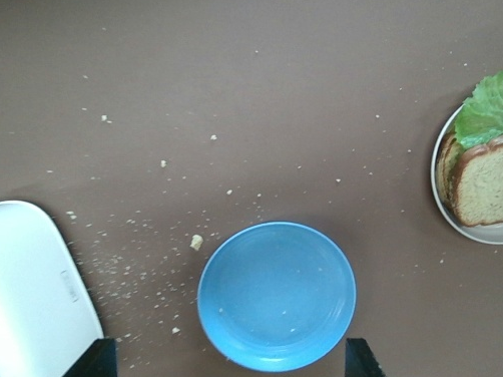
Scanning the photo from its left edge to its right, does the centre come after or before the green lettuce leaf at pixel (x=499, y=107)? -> before
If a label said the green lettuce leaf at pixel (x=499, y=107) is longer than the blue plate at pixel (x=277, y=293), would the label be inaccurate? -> yes
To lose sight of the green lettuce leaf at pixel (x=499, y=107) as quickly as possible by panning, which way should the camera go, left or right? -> left
